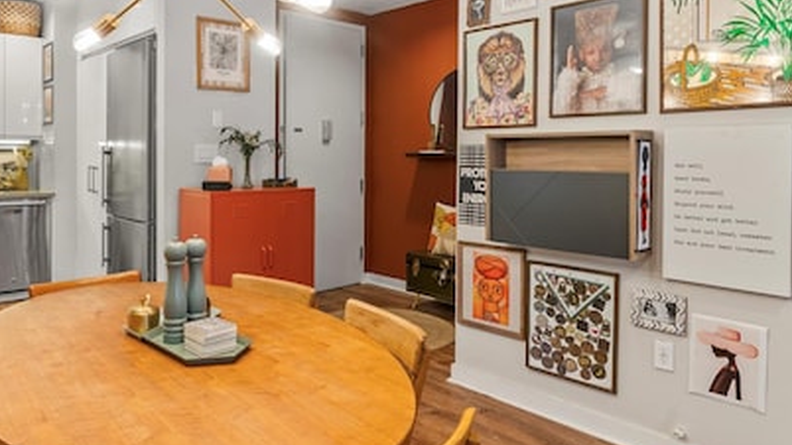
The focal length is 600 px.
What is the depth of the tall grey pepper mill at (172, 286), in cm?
173.1
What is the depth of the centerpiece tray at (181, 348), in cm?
163.0
